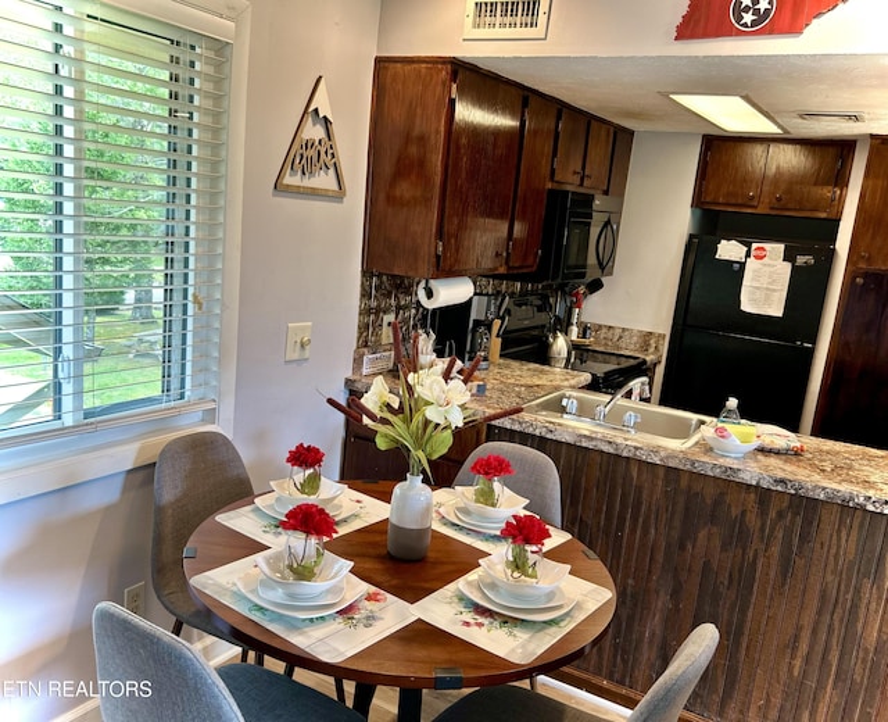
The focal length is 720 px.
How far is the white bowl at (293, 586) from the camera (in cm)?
146.1
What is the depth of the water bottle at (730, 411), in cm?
253.5
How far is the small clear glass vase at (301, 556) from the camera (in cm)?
146.4
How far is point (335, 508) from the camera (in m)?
1.900
